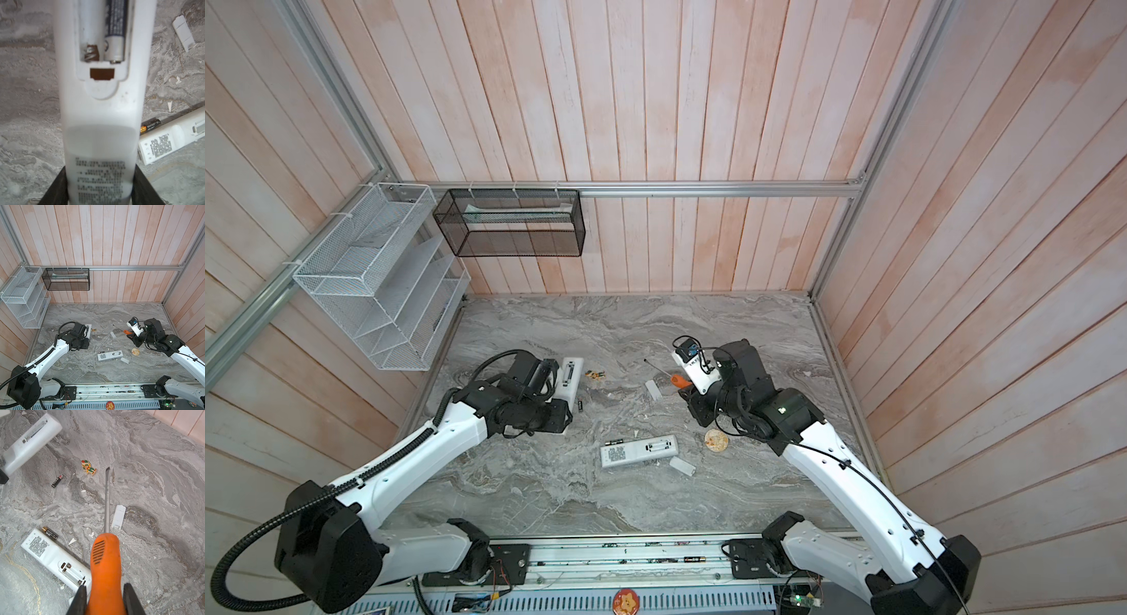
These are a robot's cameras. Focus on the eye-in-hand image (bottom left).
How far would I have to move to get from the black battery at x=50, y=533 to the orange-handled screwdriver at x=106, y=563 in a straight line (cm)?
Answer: 29.1
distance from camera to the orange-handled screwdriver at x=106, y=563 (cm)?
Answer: 8.2
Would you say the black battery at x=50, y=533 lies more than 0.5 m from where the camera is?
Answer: No
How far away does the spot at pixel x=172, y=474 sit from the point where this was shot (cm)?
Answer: 40.9
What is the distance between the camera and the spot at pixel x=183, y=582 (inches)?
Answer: 12.0
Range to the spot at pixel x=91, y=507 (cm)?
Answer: 37.0
